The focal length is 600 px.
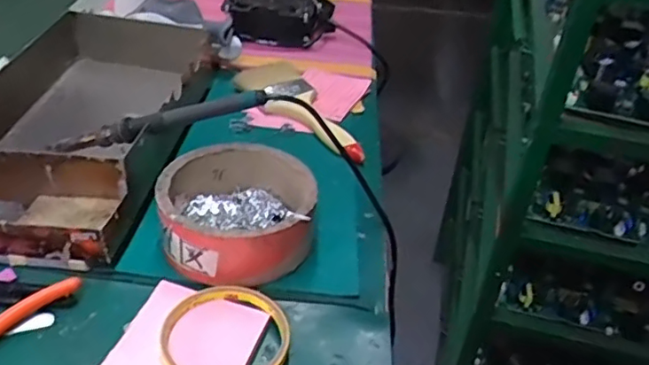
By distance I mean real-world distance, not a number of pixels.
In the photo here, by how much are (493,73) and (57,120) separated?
0.676 metres

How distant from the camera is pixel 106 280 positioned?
1.456 ft

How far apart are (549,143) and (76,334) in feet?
1.641

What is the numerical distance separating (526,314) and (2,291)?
59.7 cm

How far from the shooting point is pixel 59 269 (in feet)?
1.456

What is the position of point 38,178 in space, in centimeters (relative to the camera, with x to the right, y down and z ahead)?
(-21.9, -0.3, 45.9)

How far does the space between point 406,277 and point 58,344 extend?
1141 millimetres

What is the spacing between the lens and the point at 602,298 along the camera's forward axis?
0.829 metres

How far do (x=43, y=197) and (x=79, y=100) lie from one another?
0.185 m

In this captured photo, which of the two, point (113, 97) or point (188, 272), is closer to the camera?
point (188, 272)

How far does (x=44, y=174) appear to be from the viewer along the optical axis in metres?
0.458

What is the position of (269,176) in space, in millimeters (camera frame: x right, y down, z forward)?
(-48, -5, 522)

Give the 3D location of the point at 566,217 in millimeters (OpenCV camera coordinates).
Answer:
(281, 41, 698)

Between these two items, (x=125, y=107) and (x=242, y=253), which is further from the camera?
(x=125, y=107)

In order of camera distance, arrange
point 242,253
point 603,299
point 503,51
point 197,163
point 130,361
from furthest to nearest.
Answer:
1. point 503,51
2. point 603,299
3. point 197,163
4. point 242,253
5. point 130,361

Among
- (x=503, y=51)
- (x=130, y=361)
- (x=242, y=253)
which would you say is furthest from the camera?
(x=503, y=51)

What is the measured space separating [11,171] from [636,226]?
0.639 meters

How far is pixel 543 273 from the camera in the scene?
82.3 centimetres

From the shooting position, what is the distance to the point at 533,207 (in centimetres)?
69.8

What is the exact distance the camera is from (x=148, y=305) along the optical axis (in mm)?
424

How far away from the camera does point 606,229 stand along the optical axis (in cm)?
70.0

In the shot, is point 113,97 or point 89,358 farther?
point 113,97

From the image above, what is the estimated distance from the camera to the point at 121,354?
15.32 inches
